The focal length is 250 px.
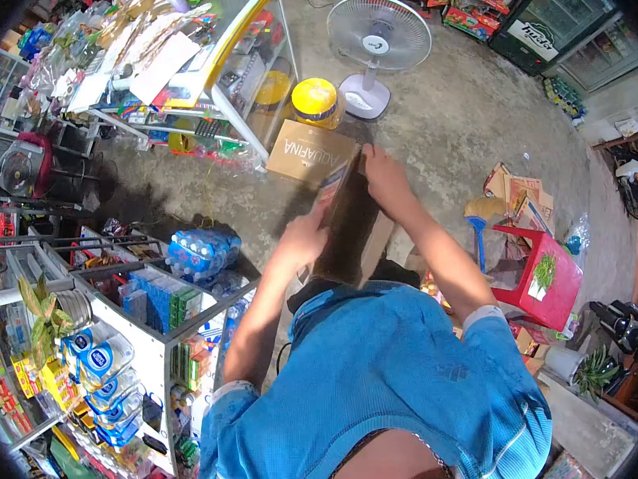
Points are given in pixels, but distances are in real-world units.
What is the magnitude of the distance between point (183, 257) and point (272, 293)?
0.851 m

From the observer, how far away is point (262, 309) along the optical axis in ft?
1.154

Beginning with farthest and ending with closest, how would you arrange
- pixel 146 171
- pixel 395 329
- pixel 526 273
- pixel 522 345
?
pixel 146 171
pixel 522 345
pixel 526 273
pixel 395 329

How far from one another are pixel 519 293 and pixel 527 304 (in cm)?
8.3

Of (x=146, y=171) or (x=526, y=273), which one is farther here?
(x=146, y=171)

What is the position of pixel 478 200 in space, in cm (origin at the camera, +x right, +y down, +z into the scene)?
(102.4, -25.2, 132.2)

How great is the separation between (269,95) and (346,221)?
63.3cm

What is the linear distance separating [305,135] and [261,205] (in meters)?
0.508

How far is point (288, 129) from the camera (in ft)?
3.636

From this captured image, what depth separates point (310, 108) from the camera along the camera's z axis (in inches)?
41.45

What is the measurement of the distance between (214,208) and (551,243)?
6.541 feet

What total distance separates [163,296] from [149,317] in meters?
0.137

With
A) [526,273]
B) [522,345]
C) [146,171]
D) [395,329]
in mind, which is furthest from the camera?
[146,171]

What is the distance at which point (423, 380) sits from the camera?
7.70 inches

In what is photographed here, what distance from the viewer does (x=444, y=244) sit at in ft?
1.181

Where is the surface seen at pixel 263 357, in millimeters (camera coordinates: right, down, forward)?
(-91, 194, 364)

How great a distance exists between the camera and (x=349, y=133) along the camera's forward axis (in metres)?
1.425

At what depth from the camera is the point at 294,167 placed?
43.42 inches

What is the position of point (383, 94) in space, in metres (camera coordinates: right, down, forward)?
(0.391, -0.888, 1.283)

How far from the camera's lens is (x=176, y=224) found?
4.632ft

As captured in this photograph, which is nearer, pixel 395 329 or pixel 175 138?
pixel 395 329

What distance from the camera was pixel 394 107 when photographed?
53.39 inches

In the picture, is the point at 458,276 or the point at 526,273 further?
the point at 526,273
